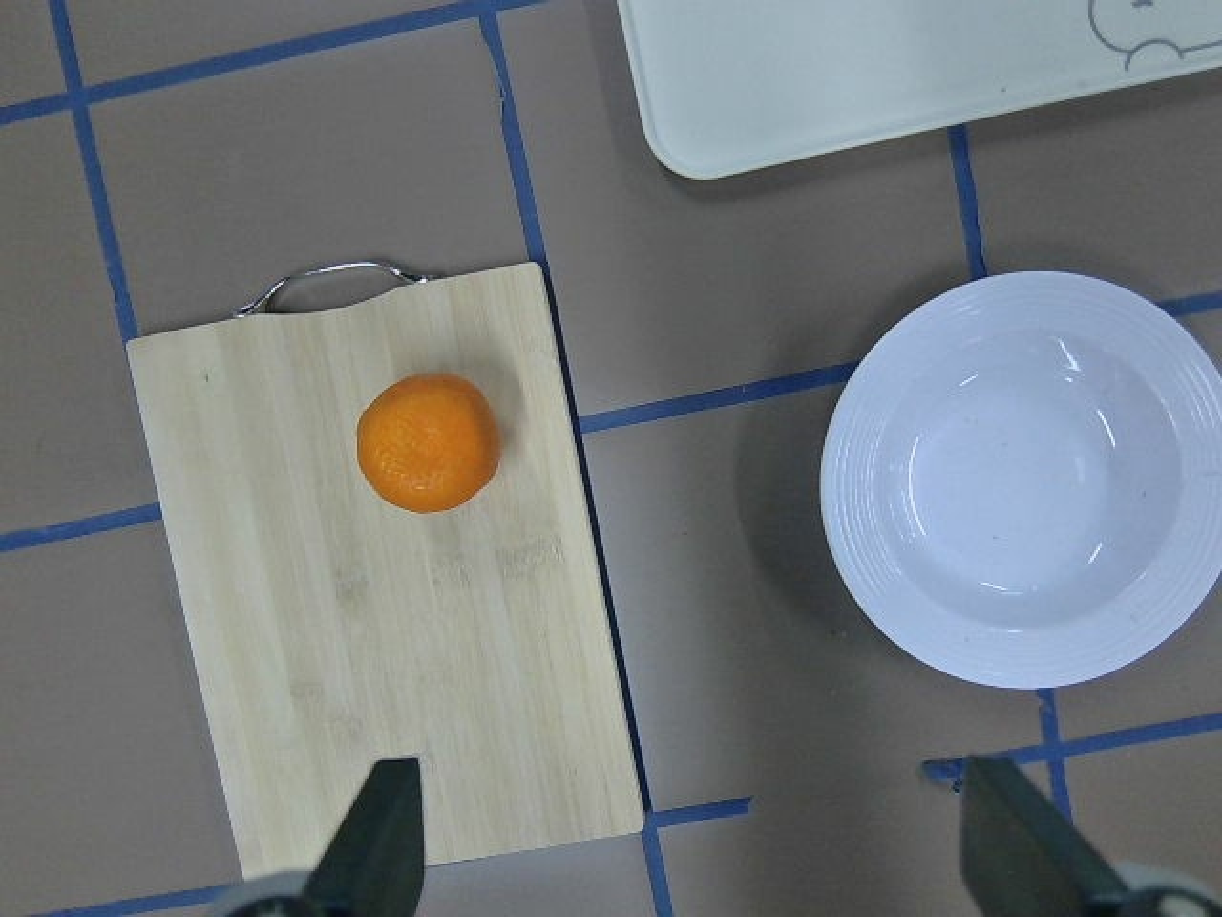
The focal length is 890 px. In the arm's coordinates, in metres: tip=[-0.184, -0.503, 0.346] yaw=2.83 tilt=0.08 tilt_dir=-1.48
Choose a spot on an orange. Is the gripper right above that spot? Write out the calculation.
Orange: pixel (426, 434)
Going straight down, the gripper lands at: (662, 537)
Offset right in the image ≈ -0.115 m
Offset up in the image ≈ 0.063 m
Image right, in the arm's axes = (cos(yaw), sin(yaw)) = (cos(2.83), sin(2.83)) = (-0.952, 0.307)
Image up, in the arm's axes = (-sin(yaw), cos(yaw)) = (-0.307, -0.952)
Move = offset right · image right + offset up · image up = -0.115 · (-0.952, 0.307) + 0.063 · (-0.307, -0.952) = (0.090, -0.095) m
Goal = tip + move = (-0.184, -0.503) + (0.090, -0.095) = (-0.094, -0.598) m
Length of the move = √(0.090² + (-0.095)²) = 0.131 m
Lined up (within 0.02 m)? 0.131 ≥ 0.02, so no
